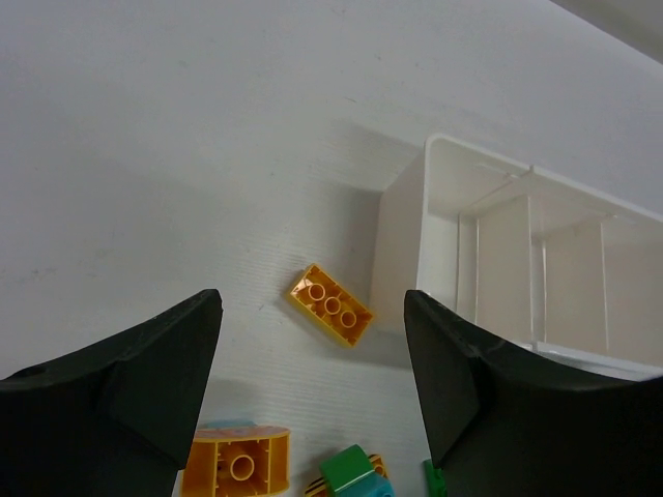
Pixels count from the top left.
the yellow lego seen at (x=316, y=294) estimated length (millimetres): 62
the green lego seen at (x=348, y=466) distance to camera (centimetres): 27.1
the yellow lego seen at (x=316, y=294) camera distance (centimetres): 31.0
